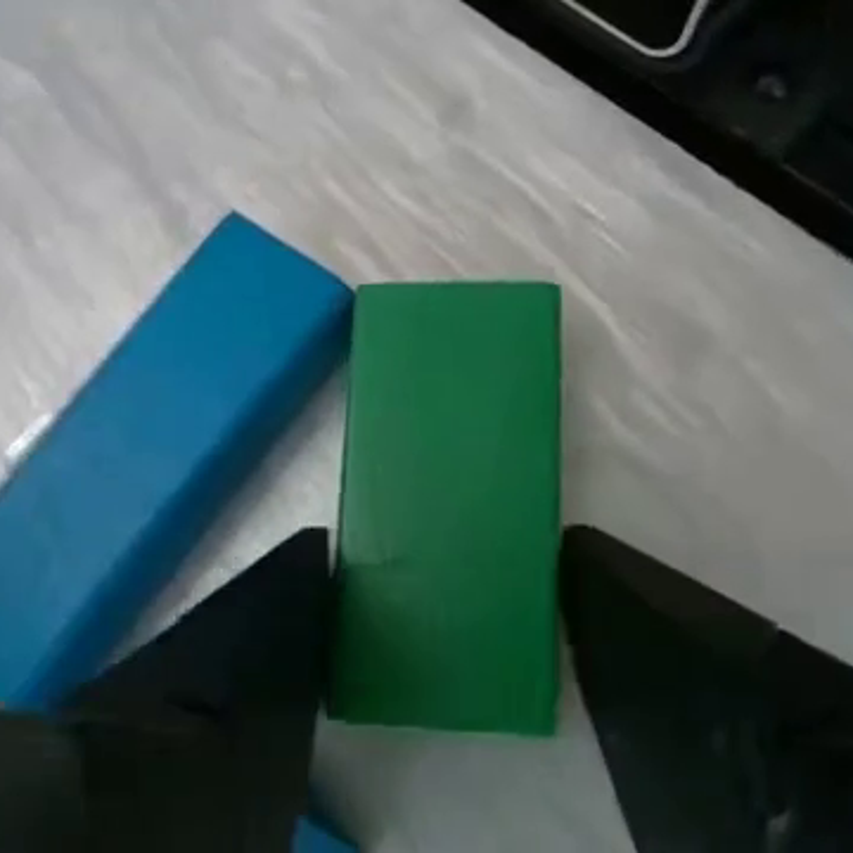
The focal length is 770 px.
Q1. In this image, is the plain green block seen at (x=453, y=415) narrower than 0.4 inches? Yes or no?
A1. No.

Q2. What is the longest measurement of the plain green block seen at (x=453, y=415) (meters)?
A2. Around 0.055 meters.

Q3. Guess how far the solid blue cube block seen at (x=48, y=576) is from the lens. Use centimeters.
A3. Around 10.2 centimeters.

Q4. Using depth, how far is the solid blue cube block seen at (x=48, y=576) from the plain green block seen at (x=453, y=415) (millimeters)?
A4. Around 57 millimeters.

